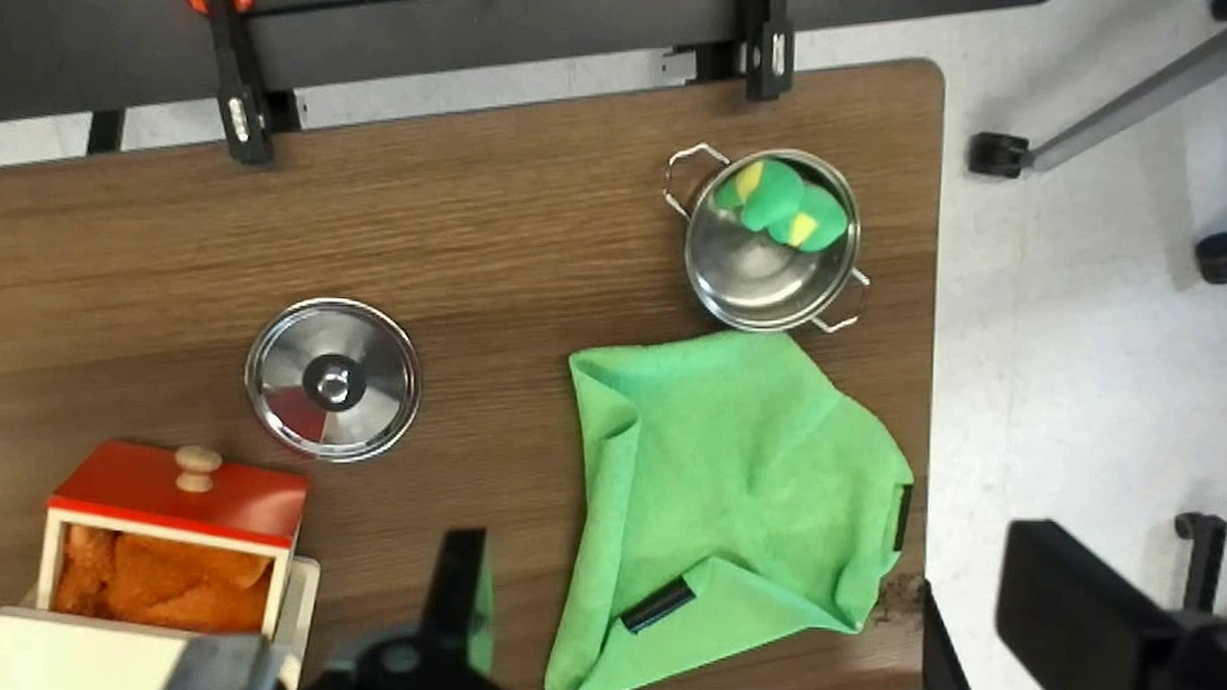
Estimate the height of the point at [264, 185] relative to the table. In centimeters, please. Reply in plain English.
It's 0.0 cm up.
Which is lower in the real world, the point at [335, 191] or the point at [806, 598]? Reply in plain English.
It's the point at [335, 191].
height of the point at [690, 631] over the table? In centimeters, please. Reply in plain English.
Its height is 2.3 cm.
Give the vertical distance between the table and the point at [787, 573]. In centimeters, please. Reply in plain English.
Its height is 1.8 cm.
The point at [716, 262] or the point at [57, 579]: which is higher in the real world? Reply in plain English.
It's the point at [57, 579].
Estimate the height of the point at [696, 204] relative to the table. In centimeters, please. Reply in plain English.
Its height is 2.7 cm.
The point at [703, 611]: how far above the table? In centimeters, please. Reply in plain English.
Its height is 2.4 cm.
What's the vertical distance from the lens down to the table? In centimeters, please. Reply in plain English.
The camera is at 52.1 cm.
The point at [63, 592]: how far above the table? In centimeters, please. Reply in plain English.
Its height is 10.1 cm.
